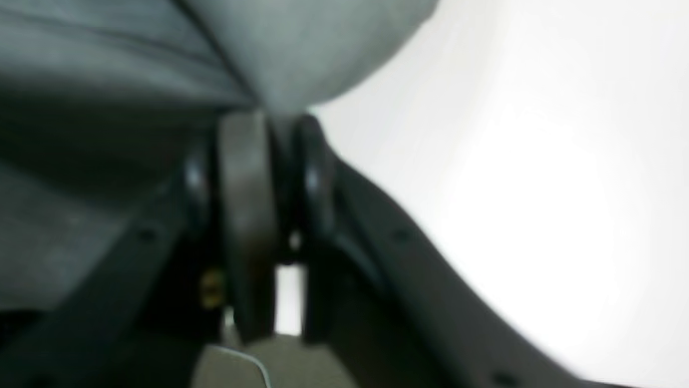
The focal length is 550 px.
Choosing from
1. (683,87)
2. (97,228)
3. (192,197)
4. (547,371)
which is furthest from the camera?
(683,87)

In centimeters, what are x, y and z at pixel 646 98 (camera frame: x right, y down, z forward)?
(10.1, -3.3, 19.9)

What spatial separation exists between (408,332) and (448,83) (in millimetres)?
123

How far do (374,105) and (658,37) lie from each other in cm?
10.3

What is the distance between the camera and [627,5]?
19.3cm

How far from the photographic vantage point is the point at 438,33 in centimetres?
17.5

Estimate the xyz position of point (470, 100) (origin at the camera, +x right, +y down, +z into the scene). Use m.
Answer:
(0.039, -0.030, 0.181)

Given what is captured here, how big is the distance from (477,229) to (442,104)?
0.043 meters

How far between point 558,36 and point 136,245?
0.158m

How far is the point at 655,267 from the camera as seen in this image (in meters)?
0.208

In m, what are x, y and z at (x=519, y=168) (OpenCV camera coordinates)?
(0.057, -0.009, 0.188)

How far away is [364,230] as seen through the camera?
85 mm

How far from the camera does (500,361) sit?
0.063 m

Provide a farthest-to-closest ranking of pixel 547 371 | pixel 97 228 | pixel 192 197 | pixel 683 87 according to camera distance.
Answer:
pixel 683 87 > pixel 97 228 > pixel 192 197 > pixel 547 371

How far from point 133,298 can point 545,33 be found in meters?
0.163

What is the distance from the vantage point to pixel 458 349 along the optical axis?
0.064m

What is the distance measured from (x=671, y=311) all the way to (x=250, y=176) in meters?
0.184

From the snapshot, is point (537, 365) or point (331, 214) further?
point (331, 214)

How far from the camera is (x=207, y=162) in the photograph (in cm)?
9.7

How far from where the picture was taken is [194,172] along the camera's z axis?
0.309ft

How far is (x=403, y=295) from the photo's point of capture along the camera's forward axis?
0.072m

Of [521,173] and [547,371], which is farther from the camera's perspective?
[521,173]

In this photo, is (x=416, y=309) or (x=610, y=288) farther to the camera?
(x=610, y=288)
